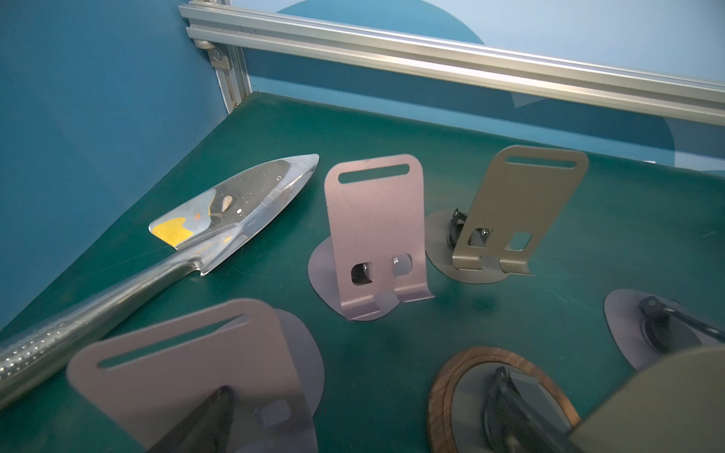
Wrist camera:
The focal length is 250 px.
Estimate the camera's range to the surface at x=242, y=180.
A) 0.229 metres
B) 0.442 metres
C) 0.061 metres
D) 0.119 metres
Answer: A
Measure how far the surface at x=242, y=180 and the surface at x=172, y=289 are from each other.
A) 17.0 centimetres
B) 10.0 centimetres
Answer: B
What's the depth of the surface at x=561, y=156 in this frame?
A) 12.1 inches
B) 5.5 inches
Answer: B
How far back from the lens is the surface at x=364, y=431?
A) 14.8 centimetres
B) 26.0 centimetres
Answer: A
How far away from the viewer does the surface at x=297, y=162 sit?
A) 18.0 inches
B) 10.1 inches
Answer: B
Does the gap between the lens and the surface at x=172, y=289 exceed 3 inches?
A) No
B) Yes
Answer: B
